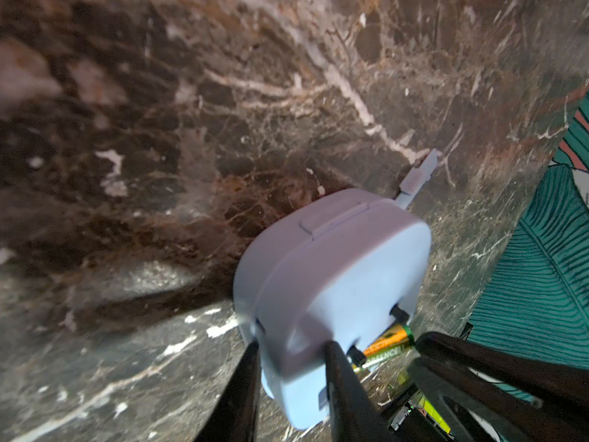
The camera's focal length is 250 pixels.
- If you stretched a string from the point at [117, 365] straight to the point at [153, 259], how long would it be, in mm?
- approx 41 mm
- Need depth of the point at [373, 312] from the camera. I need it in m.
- Around 0.106 m.
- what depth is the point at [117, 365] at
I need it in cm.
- About 9.0 cm.
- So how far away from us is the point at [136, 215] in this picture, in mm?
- The camera is 74 mm from the point at [136, 215].
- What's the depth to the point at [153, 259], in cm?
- 8.2 cm, roughly.
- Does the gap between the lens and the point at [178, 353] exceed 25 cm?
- no
